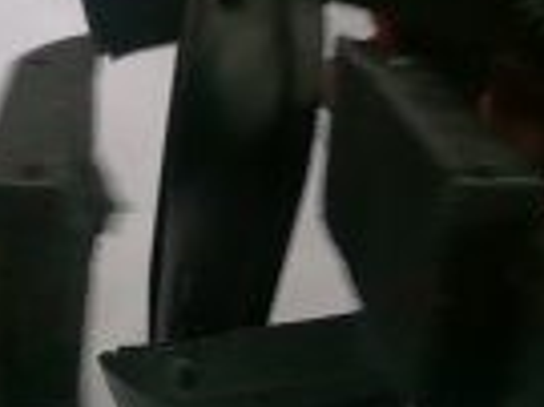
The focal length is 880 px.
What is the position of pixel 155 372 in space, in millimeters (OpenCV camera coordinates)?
(-15, 21, 111)

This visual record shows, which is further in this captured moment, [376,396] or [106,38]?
[106,38]

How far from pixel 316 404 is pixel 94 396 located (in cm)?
17.0

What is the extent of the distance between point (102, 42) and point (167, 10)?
0.015 meters

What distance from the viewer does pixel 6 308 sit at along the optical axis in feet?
0.248

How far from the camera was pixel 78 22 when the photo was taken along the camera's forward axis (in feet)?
1.063

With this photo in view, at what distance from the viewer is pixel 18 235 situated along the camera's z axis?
0.076m

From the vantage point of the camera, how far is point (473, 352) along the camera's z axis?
0.077 meters

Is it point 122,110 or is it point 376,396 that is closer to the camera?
point 376,396

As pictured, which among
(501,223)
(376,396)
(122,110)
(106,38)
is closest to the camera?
(501,223)

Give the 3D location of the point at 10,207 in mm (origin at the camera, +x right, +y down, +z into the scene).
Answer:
(-23, 0, 76)

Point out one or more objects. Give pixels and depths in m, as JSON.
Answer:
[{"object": "case", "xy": [239, 82], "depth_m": 0.077}]

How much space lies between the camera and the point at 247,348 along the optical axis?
0.365 ft

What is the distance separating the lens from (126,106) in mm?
319

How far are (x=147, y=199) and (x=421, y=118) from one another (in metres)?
0.233

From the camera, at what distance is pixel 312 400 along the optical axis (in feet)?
0.360

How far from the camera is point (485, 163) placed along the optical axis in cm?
7.5

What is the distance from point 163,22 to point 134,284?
5.36 inches
